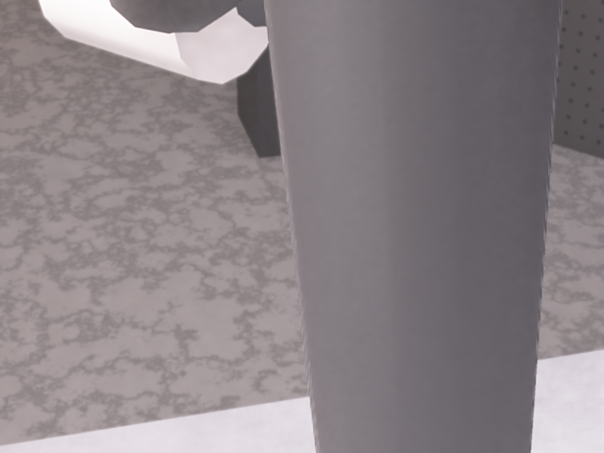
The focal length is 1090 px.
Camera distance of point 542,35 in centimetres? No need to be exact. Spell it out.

nineteen centimetres

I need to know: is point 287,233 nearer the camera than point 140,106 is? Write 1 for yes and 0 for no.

1

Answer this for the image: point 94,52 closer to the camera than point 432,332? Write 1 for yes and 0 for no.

0

